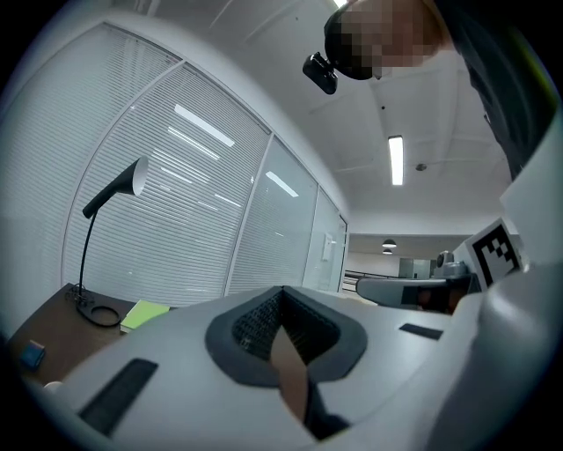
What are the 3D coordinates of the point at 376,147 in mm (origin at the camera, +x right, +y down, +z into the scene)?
(1939, -1558, 2129)

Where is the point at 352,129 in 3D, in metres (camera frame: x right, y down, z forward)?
(1.329, -1.769, 2.004)

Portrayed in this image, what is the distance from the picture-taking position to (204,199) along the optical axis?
30.78 inches

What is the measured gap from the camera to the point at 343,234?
3078 millimetres

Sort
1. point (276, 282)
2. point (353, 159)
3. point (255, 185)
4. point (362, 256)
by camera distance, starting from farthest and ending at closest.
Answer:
1. point (362, 256)
2. point (353, 159)
3. point (276, 282)
4. point (255, 185)

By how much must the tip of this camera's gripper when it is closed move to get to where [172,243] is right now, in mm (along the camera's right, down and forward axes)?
(-632, 58, 527)

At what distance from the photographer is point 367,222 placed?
3100mm

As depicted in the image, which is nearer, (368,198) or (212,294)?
(212,294)

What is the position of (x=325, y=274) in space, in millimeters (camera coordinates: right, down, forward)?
(766, 879, 2181)

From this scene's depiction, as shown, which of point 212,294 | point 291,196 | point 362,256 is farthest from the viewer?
point 362,256

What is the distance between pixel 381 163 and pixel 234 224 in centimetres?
328.5

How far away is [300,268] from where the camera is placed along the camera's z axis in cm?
160.0

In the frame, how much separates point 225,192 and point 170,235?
1.515ft

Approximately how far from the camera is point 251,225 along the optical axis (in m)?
1.060

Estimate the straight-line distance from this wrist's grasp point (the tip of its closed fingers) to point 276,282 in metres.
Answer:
1.285

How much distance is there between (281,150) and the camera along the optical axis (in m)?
1.340

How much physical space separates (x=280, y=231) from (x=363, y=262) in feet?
18.168

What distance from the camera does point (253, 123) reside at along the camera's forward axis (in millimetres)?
1054

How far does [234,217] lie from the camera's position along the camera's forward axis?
0.955 meters

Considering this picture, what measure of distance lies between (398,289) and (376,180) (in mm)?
3865

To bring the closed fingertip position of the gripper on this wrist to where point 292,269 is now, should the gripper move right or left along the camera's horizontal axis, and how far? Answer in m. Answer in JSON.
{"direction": "right", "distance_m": 0.120}

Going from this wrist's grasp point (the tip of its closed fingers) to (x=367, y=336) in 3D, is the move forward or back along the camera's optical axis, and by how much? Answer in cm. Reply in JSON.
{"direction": "back", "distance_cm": 6.5}

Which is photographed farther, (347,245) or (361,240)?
(361,240)

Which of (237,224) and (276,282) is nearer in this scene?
(237,224)

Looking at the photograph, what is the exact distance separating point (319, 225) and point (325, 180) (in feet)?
2.816

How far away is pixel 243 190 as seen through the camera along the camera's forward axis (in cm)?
100.9

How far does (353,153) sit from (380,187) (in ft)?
4.627
